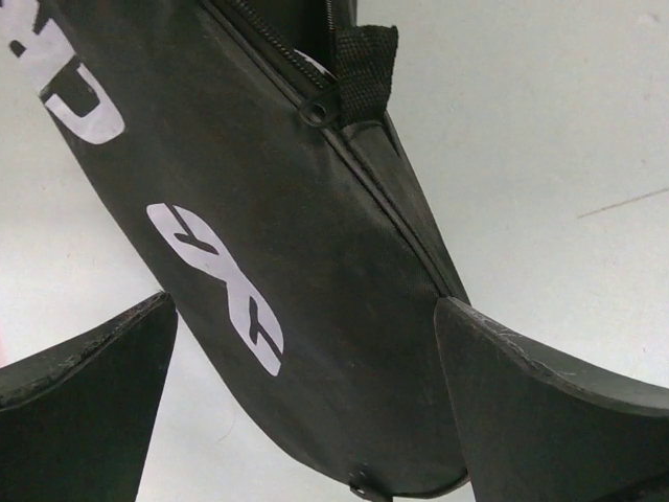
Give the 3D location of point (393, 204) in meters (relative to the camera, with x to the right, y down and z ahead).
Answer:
(0.020, -0.016, 0.153)

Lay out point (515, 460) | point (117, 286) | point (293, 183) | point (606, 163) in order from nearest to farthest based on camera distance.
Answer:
point (515, 460) < point (293, 183) < point (606, 163) < point (117, 286)

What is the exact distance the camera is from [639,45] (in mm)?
174

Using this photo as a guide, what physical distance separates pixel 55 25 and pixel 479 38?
0.594ft

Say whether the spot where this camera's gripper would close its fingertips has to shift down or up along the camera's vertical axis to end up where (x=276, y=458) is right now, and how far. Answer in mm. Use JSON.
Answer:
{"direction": "down", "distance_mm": 137}

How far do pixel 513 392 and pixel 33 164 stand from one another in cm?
46.2

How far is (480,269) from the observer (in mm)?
224

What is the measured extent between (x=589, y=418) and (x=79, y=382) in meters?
0.091

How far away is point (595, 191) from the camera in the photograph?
19.2cm

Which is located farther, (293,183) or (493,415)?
(293,183)

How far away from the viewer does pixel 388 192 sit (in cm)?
15.3

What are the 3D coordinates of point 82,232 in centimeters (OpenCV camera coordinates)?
(-22.9, -1.7, 39.2)

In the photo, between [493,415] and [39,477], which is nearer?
[39,477]

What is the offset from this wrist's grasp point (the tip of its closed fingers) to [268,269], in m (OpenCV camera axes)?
(-0.017, -0.011, 0.035)

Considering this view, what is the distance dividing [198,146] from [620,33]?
0.167 m

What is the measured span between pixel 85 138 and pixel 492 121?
19.0cm

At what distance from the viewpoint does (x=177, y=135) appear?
175 mm

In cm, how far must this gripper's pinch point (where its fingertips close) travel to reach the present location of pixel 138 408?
5.8

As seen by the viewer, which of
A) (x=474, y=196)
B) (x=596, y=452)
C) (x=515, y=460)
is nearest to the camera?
(x=596, y=452)

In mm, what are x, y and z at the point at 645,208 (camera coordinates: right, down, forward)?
(124, -17, 185)

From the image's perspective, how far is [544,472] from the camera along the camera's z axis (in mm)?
83

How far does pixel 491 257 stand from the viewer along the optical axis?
0.220 m

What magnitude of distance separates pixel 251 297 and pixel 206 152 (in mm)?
66

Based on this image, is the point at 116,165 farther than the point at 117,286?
No

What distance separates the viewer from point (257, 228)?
177 millimetres

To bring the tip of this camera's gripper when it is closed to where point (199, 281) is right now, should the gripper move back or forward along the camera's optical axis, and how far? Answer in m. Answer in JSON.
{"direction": "forward", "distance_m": 0.065}

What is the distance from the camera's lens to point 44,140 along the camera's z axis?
0.388 meters
